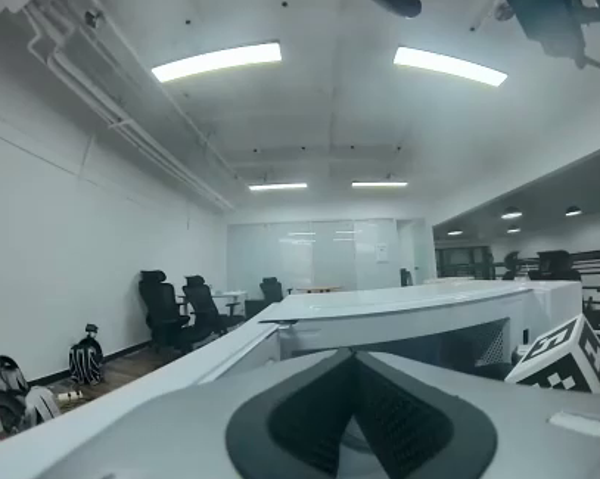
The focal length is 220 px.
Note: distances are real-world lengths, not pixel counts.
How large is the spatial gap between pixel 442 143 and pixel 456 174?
2.654ft

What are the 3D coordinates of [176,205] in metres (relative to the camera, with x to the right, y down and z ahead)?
(-2.492, -0.670, 4.342)

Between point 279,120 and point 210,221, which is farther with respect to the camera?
point 210,221

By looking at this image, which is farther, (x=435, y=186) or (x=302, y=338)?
(x=435, y=186)

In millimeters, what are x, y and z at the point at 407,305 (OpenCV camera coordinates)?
(124, 79, 234)

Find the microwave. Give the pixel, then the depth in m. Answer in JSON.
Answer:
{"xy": [410, 313], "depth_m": 0.223}

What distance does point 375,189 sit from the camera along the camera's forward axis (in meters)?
5.809

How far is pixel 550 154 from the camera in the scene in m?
1.713

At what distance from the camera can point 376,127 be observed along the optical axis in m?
4.036

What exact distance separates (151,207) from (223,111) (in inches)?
80.54

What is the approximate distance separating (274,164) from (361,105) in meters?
2.673

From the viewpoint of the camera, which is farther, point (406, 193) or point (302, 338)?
point (406, 193)

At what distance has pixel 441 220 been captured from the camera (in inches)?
199.40

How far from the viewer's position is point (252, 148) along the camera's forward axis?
16.316 ft

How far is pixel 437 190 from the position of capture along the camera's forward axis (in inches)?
208.05

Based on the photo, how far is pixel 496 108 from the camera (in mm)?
2552

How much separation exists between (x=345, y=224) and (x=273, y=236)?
1.950 m

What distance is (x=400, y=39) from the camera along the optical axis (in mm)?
2025
